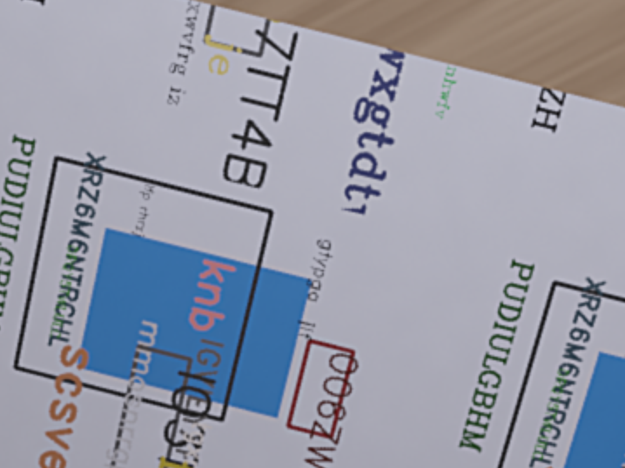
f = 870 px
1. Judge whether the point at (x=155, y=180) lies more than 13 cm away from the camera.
yes
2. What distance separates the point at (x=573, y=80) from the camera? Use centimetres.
Approximately 16.5 cm.
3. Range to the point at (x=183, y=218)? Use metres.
0.173 m from the camera.
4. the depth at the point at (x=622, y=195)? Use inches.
It's 6.6 in away.
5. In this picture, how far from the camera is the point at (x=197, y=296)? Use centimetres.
It's roughly 17.5 cm from the lens.
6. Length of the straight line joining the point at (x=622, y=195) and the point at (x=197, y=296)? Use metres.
I'd say 0.086 m.
